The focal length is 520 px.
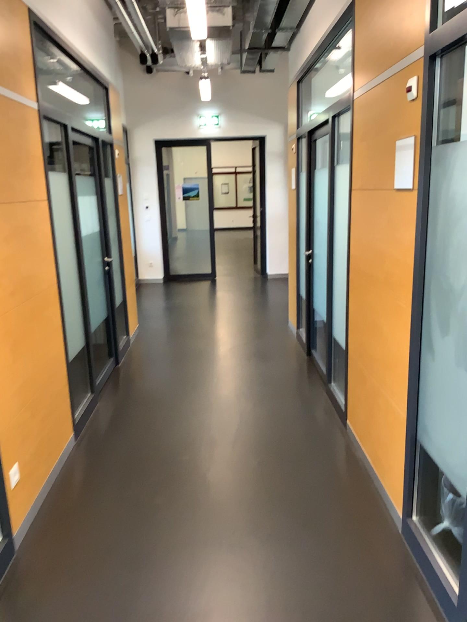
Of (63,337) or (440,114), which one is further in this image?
(63,337)

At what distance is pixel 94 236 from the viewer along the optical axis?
4500 millimetres

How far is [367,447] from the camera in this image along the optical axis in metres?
2.90

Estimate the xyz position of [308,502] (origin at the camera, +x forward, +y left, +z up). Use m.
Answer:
(2.68, -0.40, -1.03)

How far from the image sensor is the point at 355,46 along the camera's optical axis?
290 centimetres

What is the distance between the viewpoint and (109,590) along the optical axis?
214 cm

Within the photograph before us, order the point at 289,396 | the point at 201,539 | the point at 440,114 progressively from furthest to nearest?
the point at 289,396 > the point at 201,539 > the point at 440,114

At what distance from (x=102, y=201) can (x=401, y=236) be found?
3168 millimetres

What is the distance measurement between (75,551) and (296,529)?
1.03 metres

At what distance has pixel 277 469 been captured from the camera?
3.01 meters

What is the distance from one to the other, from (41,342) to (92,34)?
9.55 feet

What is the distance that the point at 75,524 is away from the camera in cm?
257

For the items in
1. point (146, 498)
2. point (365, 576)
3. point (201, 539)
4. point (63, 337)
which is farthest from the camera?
point (63, 337)

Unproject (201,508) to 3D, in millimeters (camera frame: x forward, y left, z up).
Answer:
(2674, 158, -1051)

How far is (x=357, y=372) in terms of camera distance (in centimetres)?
309

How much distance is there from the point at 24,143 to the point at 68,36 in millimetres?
1564

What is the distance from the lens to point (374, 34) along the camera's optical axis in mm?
2551

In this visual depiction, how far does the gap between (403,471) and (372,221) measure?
1232mm

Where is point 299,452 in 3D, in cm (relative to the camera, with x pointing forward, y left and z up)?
(319, -41, -91)

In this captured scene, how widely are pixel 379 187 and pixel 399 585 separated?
1768 millimetres

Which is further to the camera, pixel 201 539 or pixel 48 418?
pixel 48 418

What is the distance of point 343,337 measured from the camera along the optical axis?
3.44 metres

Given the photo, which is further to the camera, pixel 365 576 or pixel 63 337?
pixel 63 337
